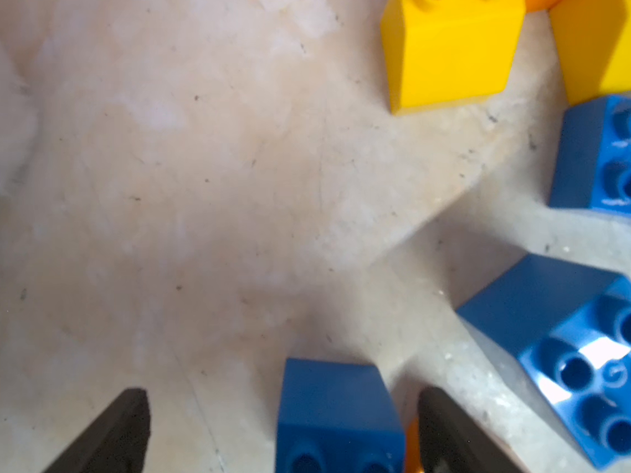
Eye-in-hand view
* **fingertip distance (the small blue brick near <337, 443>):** 1.7 centimetres.
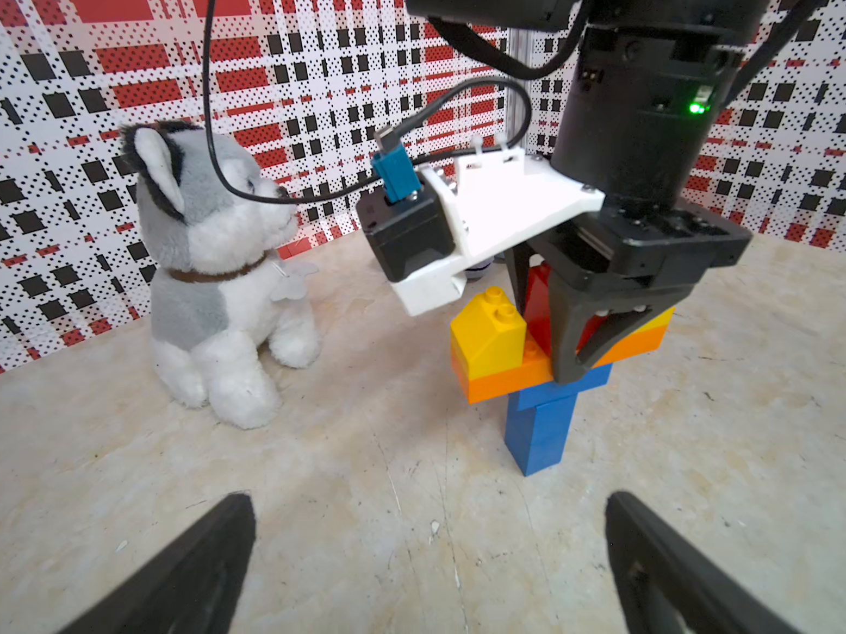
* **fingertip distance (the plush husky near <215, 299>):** 27.6 centimetres.
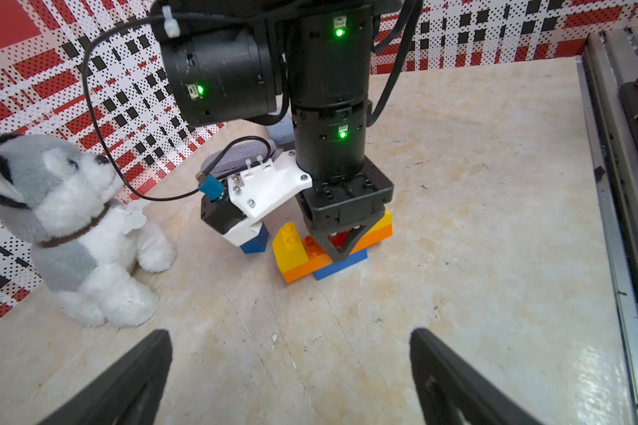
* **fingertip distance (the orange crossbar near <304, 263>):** 16.2 centimetres.
